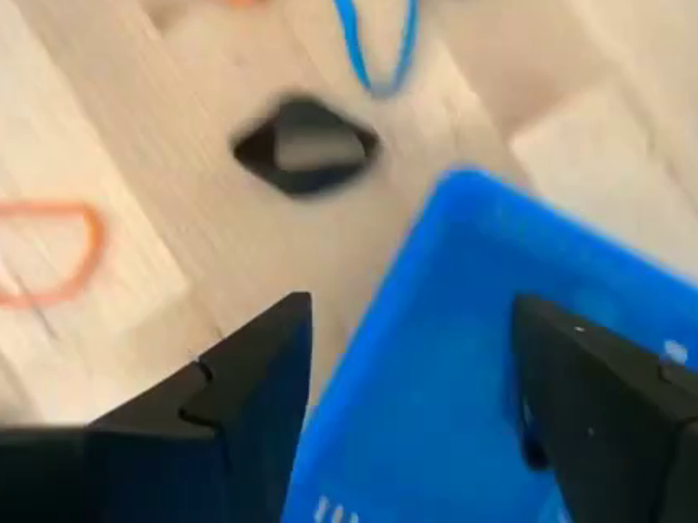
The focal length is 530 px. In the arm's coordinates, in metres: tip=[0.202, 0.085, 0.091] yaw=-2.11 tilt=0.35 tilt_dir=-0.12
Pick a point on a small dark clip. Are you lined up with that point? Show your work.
Small dark clip: pixel (303, 144)
Going straight down, the gripper lands at: (433, 262)
Offset right in the image ≈ -0.052 m
Offset up in the image ≈ 0.047 m
Image right, in the arm's axes = (cos(yaw), sin(yaw)) = (cos(-2.11), sin(-2.11)) = (-0.513, -0.858)
Image up, in the arm's axes = (-sin(yaw), cos(yaw)) = (0.858, -0.513)
Move = offset right · image right + offset up · image up = -0.052 · (-0.513, -0.858) + 0.047 · (0.858, -0.513) = (0.067, 0.021) m
New position = tip + move = (0.202, 0.085) + (0.067, 0.021) = (0.269, 0.106) m
Distance to move = √(0.067² + 0.021²) = 0.070 m
Lined up (within 0.02 m)? 0.070 ≥ 0.02, so no
